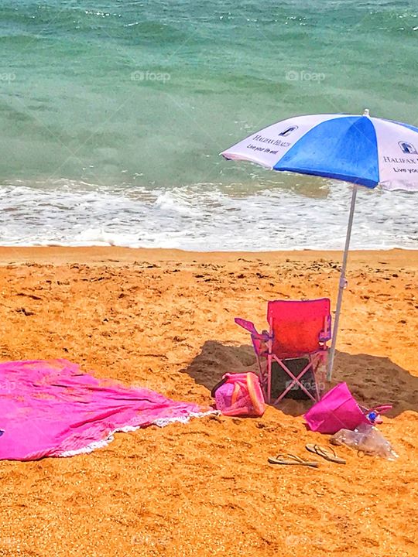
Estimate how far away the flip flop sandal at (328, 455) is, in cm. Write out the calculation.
Endpoints: (305, 444), (345, 463)
Physical span ≈ 29.5 cm
Span in pixels = √((345 − 305)² + (463 − 444)²) = 44 px
Focal length ≈ 770 px
Distance = focal length × physical span / span in pixels = 770 × 29.5 / 44 = 516.2 cm
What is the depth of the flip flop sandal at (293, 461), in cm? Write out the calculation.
Endpoints: (267, 458), (318, 462)
Physical span ≈ 33.3 cm
Span in pixels = √((318 − 267)² + (462 − 458)²) = 51 px
Distance = focal length × physical span / span in pixels = 770 × 33.3 / 51 = 502.8 cm
